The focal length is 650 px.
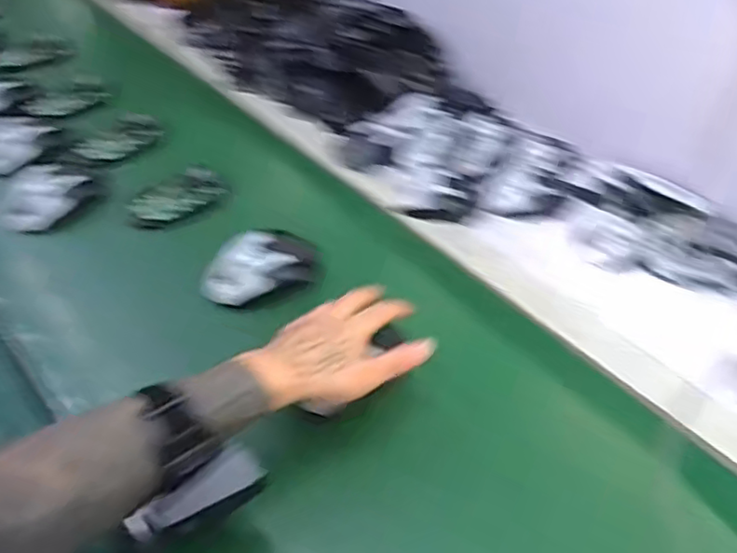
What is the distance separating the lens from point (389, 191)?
31.24 inches

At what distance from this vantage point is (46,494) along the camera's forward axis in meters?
0.367

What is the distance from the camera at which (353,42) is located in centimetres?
94.7

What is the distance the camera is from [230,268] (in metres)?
0.650

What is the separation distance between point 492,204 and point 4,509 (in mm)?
585

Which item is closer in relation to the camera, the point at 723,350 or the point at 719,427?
the point at 719,427

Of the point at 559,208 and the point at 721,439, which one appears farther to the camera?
the point at 559,208

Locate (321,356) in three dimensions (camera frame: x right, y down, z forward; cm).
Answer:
(-3.5, 6.2, 50.0)

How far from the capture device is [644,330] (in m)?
0.652

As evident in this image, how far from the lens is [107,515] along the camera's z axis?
404mm

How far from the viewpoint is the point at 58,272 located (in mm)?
718

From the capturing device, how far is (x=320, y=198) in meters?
0.780

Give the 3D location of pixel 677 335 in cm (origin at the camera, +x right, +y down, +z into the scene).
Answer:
(31.7, 6.0, 64.8)

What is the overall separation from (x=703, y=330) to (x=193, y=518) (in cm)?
52.3

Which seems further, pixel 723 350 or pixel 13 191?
pixel 13 191

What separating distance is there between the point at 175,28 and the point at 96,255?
23.56 inches

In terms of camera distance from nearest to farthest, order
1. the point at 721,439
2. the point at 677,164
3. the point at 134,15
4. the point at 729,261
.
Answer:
the point at 721,439
the point at 729,261
the point at 677,164
the point at 134,15

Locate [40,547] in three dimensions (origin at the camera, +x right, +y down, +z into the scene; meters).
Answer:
(-0.186, 0.154, 0.375)

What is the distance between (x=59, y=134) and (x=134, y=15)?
1.463 feet

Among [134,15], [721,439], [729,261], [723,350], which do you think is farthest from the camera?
[134,15]

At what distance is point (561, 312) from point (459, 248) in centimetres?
13.2

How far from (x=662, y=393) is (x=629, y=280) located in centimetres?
14.9

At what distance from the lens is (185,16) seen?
120.1 centimetres
